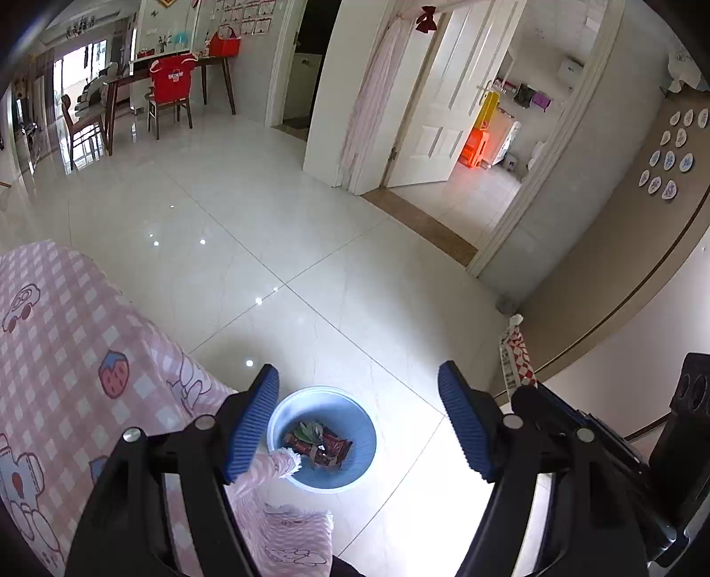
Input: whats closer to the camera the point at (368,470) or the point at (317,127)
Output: the point at (368,470)
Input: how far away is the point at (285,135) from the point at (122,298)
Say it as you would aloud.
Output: two thousand three hundred ninety-one millimetres
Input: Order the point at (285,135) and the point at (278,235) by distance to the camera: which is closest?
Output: the point at (278,235)
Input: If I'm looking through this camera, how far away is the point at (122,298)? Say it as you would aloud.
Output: one hundred forty-eight millimetres
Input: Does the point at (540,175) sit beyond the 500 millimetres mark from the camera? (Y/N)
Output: Y
